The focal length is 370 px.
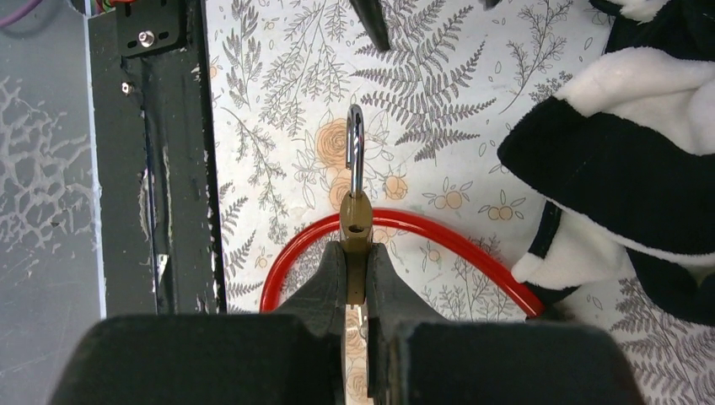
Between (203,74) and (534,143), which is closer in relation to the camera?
(534,143)

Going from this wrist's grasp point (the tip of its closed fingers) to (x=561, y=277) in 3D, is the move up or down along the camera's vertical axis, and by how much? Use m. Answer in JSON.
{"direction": "down", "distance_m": 0.022}

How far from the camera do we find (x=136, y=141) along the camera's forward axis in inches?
13.16

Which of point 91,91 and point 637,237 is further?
point 91,91

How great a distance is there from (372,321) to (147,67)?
0.36m

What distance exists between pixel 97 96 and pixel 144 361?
412mm

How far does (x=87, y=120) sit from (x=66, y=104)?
0.03 meters

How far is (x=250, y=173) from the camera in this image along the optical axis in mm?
308

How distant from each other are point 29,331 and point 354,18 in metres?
0.43

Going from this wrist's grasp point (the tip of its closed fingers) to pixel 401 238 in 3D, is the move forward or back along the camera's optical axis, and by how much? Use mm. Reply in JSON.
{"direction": "forward", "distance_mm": 125}

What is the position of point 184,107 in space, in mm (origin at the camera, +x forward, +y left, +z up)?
(326, 159, 89)

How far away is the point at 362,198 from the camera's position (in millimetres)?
146

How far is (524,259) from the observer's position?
0.723ft

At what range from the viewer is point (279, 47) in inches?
12.00

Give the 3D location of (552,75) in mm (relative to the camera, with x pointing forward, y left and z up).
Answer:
(251, -133, 91)

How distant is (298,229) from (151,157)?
16.0 centimetres

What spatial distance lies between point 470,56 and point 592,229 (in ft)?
0.48

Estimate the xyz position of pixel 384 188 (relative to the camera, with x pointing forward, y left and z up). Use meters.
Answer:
(0.278, -0.018, 0.014)

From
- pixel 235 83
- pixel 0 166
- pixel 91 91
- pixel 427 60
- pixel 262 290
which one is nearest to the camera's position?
pixel 427 60

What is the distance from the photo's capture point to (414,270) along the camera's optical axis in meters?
0.27

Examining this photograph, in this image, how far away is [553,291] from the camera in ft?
0.76

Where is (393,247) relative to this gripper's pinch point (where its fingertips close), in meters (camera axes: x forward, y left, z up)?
(0.126, -0.025, -0.013)

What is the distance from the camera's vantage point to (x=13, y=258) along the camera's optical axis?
0.37m

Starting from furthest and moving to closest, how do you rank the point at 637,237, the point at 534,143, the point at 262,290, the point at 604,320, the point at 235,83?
the point at 235,83
the point at 262,290
the point at 604,320
the point at 534,143
the point at 637,237

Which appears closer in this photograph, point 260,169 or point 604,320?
point 604,320

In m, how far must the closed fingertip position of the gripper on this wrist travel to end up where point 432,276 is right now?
0.13

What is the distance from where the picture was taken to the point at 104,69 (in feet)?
1.14
